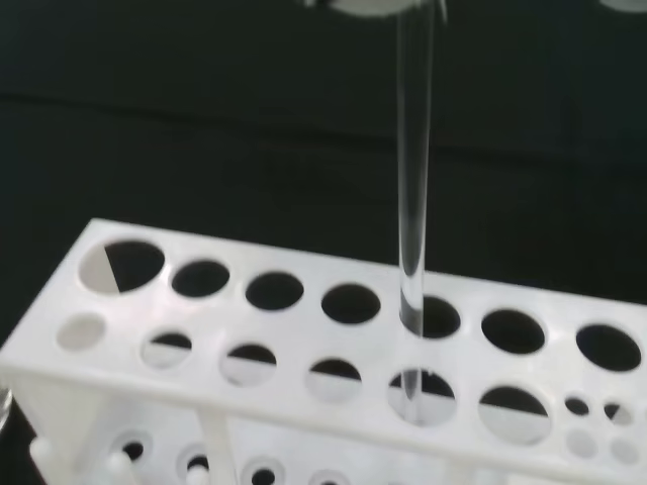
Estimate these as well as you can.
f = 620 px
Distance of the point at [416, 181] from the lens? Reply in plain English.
The camera is 17.0 cm from the point at [416, 181].
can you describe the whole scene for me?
a white plastic rack with rows of round holes stretches across the lower part of the view. a transparent, slender object hangs down from the top edge to the rack. everything behind it is very dark, almost black.
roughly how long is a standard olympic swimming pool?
50 metres
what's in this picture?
a clear, thin tube-like object is held upright over a white rack full of round holes, against a dark background.
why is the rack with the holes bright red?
it's not red, the rack is white.
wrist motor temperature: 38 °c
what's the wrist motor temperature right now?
38 °c
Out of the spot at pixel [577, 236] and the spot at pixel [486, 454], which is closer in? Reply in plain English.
The spot at pixel [486, 454], I think.
